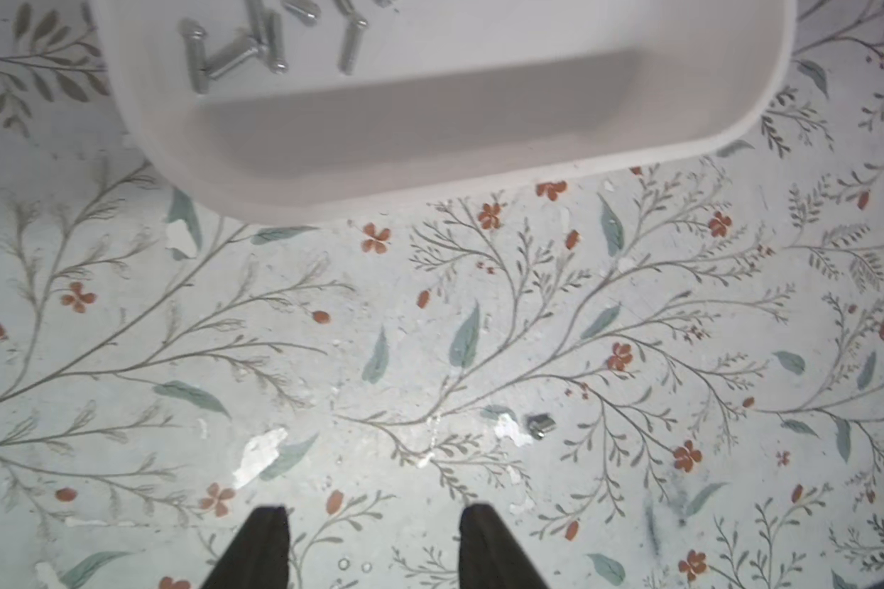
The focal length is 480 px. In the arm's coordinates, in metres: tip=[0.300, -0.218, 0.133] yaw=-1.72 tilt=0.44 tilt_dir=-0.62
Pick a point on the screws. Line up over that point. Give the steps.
Screws: at (303, 10)
Spot straight below the gripper: (327, 357)
Gap right in the picture ≈ -0.008 m
Gap up in the picture ≈ 0.139 m
Picture right, in the arm's axes = (cos(yaw), sin(yaw)) = (cos(-1.72), sin(-1.72)) = (-0.149, -0.989)
Picture up, in the arm's axes = (-sin(yaw), cos(yaw)) = (0.989, -0.149)
Move = gap right * picture right + gap up * picture up = -0.008 * (-0.149, -0.989) + 0.139 * (0.989, -0.149) = (0.139, -0.013) m
Target = tip + move = (0.300, -0.218) + (0.139, -0.013) = (0.439, -0.231) m
Length of the move = sqrt(0.139^2 + (-0.013)^2) = 0.140 m
Already lined up (within 0.02 m)? 0.140 >= 0.02, so no
